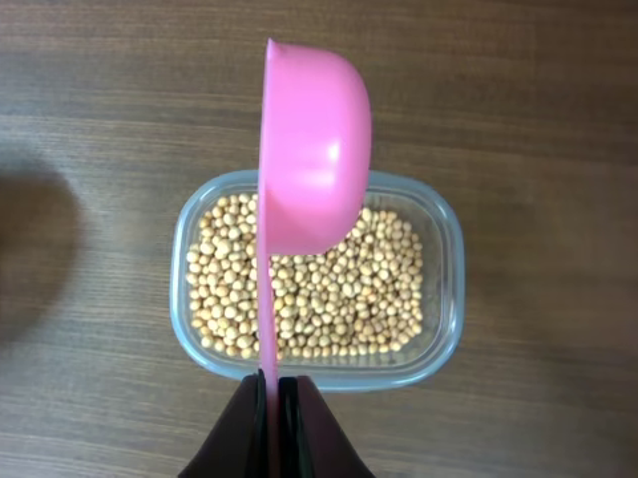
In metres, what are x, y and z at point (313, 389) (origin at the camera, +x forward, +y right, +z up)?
(0.084, -0.001, -0.029)

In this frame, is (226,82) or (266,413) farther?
(226,82)

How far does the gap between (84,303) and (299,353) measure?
167 mm

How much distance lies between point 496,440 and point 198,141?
0.295 meters

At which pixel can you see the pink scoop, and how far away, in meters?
(313, 148), 0.105 meters

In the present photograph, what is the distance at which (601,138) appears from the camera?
1.078 ft

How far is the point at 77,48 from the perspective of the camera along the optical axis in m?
0.317

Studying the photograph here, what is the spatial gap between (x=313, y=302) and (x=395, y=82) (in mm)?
179

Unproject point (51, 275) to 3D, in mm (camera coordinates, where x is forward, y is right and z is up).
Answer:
(297, -196, -27)

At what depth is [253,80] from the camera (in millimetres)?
321

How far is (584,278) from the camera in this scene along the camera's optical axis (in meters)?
0.317

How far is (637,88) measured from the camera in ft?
1.096

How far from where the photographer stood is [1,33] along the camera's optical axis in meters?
0.315

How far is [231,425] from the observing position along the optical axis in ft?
0.222

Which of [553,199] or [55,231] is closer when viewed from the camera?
[55,231]

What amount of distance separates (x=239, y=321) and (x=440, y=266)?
0.117 meters

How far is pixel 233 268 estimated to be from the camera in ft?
0.786

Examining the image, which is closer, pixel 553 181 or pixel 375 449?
pixel 375 449
